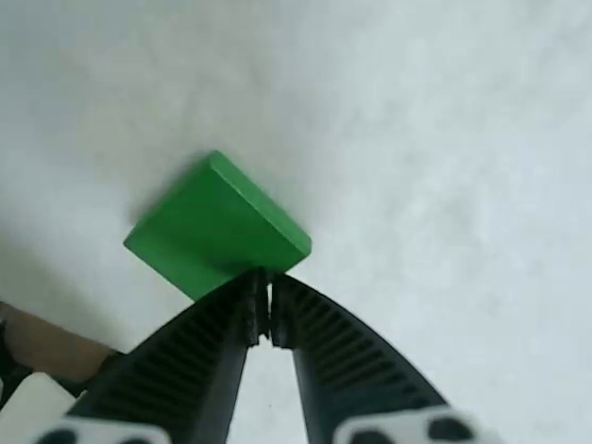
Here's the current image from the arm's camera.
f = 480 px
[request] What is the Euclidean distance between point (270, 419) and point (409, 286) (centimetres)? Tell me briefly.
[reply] The distance of point (270, 419) from point (409, 286) is about 7 centimetres.
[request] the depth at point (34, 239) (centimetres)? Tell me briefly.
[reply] The estimated depth of point (34, 239) from the camera is 13 centimetres.
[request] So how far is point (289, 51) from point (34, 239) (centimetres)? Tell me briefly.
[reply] The segment joining point (289, 51) and point (34, 239) has a length of 9 centimetres.
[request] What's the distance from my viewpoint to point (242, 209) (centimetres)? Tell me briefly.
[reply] The distance from the camera to point (242, 209) is 11 centimetres.
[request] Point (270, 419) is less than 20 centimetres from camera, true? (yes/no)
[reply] Yes.
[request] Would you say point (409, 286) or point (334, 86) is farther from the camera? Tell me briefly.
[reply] Between point (409, 286) and point (334, 86), the one lying at greater depth is point (409, 286).
